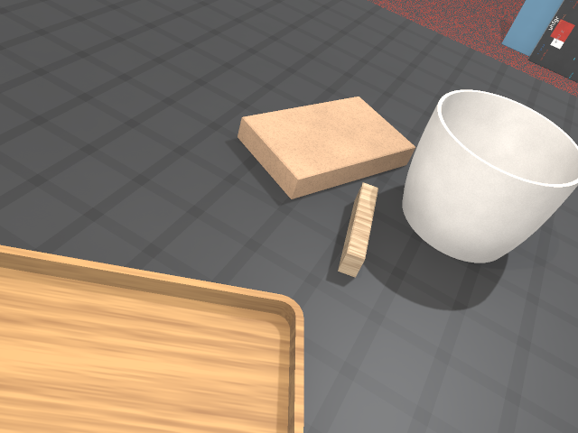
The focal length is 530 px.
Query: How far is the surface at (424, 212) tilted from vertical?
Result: Around 10°
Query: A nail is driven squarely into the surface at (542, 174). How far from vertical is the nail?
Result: Around 87°
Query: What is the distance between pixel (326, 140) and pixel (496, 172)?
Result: Around 12.4 cm
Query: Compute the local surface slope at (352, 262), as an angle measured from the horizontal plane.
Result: Around 90°
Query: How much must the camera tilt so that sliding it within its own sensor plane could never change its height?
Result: Around 48°
